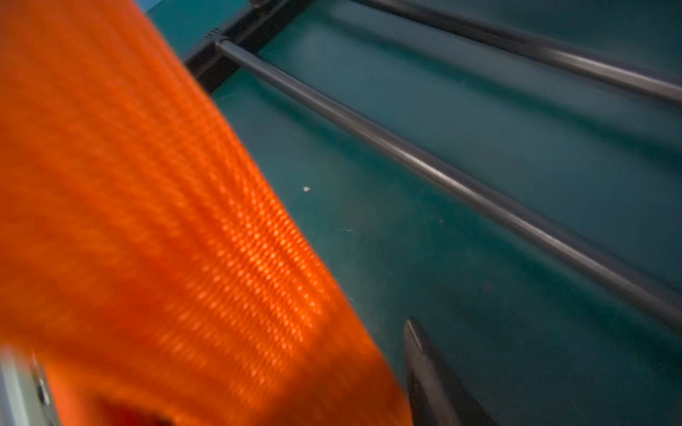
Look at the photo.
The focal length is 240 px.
please estimate depth for pixel x=528, y=114
=> Maybe 22.9 centimetres.
How far is it from pixel x=621, y=333 over to pixel x=569, y=375?
=> My estimate is 4.5 centimetres.
Work out how far pixel x=621, y=333 is from the camera's viewpoint.
=> Approximately 15.7 centimetres.
distance from camera to pixel x=533, y=122?
=> Close to 22.5 centimetres.
Give me the depth of pixel x=517, y=142.
=> Somewhere near 22.0 centimetres.
Does pixel x=456, y=215 appear closer to the camera than pixel x=333, y=28 in this picture? (Y/N)
=> Y.
Need depth of pixel x=569, y=375 from the camera.
=> Approximately 15.2 centimetres.
